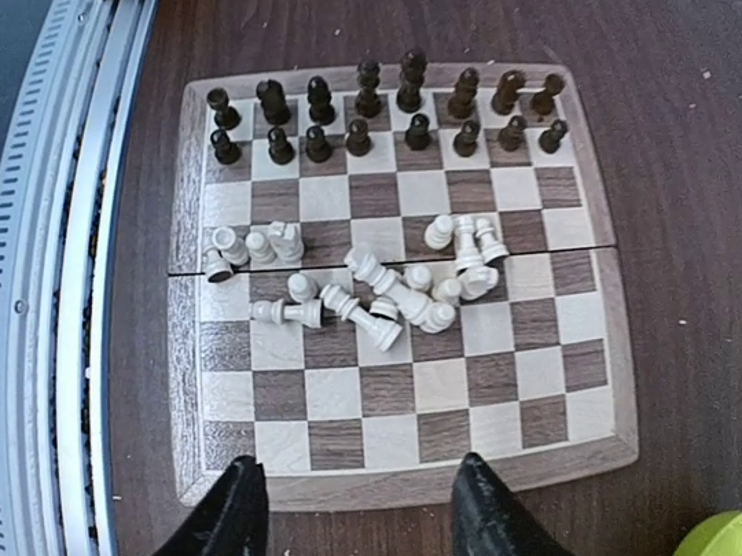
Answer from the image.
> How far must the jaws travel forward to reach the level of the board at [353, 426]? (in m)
0.118 m
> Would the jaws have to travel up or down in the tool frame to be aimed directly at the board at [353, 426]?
Down
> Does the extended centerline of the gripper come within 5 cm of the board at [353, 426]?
No
